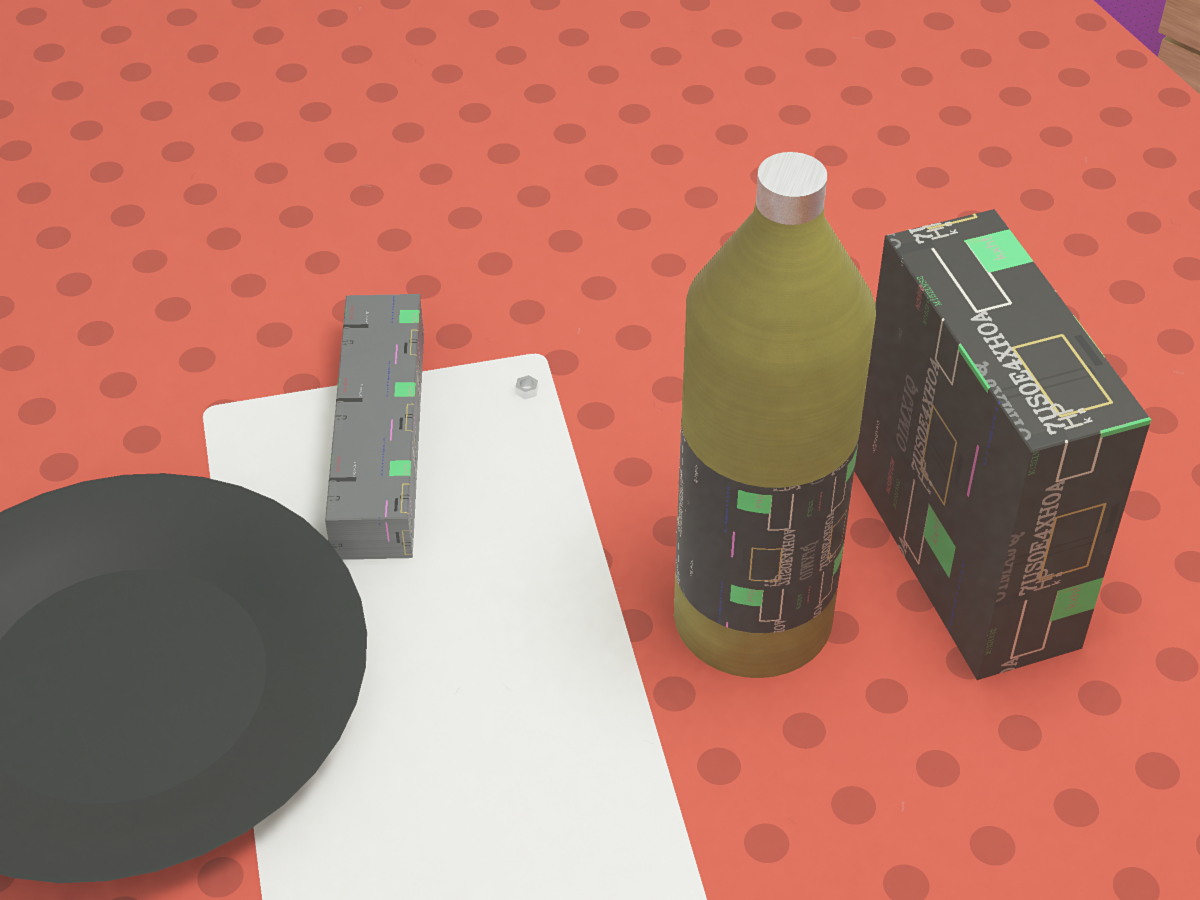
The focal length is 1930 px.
Query: camera to the nut seen at (x=524, y=383) distance pls
In millimeters, please. No need to be exact.
Result: ~1182 millimetres.
Query: From this vantage point, how far off is the plate seen at (x=163, y=671) in millimeters? No need to be exact.
Result: ~1036 millimetres.
Query: When you look at this picture and think about how far things are from the camera, which would you say is nearer, point (x=402, y=868) or point (x=485, y=515)?
Result: Point (x=402, y=868).
